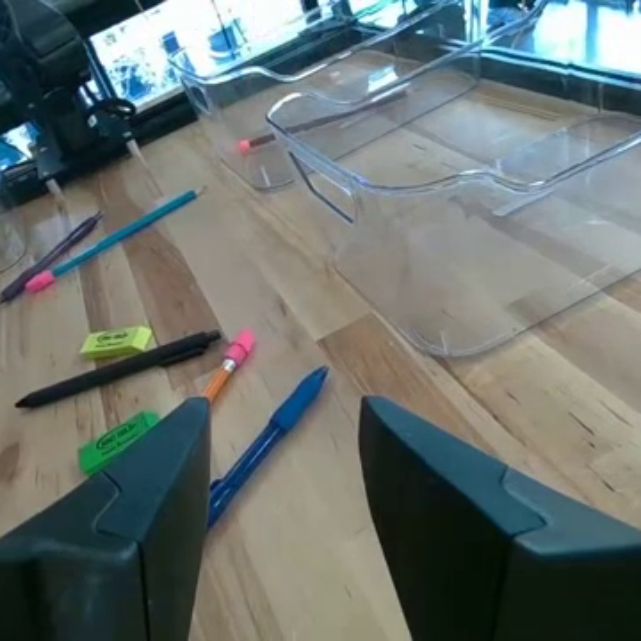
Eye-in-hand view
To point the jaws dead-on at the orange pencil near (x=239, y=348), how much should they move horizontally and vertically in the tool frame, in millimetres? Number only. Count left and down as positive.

10, 80

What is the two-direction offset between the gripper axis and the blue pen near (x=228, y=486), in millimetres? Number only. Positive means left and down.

15, 114

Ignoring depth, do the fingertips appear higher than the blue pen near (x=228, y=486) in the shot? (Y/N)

Y.

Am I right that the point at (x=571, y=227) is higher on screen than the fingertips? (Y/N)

Y.

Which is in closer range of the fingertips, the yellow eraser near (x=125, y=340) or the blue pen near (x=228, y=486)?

blue pen

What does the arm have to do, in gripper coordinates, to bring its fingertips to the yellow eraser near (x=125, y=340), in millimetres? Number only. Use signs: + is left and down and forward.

87, 95, 267

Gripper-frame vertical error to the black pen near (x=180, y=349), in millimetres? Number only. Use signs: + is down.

89

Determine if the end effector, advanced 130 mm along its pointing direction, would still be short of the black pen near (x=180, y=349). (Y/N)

Y.

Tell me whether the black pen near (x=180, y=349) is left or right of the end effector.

left

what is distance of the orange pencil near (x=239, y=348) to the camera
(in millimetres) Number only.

345

